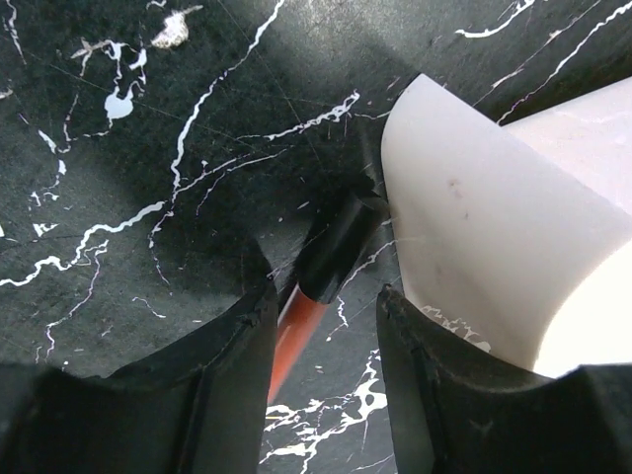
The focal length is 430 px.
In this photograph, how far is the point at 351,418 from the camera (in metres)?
0.21

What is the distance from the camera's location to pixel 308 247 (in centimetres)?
14.3

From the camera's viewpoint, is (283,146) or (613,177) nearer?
(613,177)

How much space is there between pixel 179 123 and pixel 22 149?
0.122ft

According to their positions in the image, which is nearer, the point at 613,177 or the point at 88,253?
the point at 613,177

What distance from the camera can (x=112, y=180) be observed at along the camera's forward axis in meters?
0.11

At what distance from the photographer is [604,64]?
0.13 metres

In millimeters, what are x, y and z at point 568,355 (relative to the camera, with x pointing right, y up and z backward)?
(44, -21, -72)

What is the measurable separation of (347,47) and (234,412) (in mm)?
89

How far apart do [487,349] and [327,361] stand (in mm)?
98

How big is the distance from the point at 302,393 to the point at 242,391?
108 millimetres

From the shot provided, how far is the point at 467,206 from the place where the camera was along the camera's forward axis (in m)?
0.09

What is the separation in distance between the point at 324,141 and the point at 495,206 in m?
0.06

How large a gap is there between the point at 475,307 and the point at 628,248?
0.04 metres

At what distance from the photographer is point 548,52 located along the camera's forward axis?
12.0 centimetres

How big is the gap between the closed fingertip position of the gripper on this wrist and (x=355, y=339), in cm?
3.9

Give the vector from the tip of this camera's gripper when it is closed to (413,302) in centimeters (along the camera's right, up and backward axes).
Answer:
(3.3, -0.5, -0.9)

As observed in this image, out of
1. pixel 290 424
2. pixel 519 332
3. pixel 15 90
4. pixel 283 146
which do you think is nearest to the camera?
pixel 519 332

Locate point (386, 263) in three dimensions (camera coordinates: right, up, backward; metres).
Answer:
(0.026, -0.010, -0.155)

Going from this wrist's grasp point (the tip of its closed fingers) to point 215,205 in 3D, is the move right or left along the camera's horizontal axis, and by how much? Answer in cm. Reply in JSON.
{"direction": "left", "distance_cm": 3.2}

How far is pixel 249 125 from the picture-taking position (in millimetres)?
114

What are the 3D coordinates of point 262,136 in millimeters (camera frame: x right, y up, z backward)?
(-14, 27, -117)

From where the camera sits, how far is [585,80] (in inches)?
5.05

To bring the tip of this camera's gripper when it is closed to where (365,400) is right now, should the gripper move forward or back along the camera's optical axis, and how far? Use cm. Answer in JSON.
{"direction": "forward", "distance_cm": 5.8}

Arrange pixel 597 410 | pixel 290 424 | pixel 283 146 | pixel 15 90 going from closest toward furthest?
pixel 597 410 < pixel 15 90 < pixel 283 146 < pixel 290 424

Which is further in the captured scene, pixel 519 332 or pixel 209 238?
pixel 209 238

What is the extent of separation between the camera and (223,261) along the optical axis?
0.14 metres
